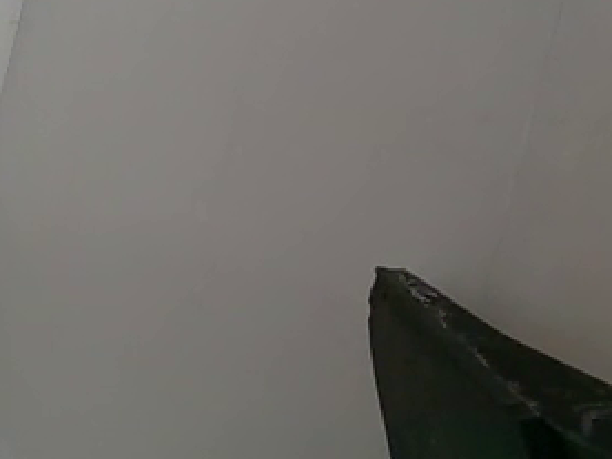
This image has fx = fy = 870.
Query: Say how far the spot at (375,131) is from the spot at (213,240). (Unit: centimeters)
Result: My estimate is 5.2 centimetres.
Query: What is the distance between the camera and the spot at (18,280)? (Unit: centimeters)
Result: The camera is 27.7 centimetres from the spot at (18,280).
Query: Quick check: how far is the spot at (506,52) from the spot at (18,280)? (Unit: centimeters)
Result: Straight line: 18.6 centimetres.
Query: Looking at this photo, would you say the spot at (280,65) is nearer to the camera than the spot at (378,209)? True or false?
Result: False
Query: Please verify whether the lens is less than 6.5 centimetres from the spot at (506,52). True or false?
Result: False
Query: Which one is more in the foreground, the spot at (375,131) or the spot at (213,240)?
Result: It's the spot at (375,131).
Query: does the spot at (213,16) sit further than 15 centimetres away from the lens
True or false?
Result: True
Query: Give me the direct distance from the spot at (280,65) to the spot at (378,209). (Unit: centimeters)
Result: About 4.7 centimetres apart.
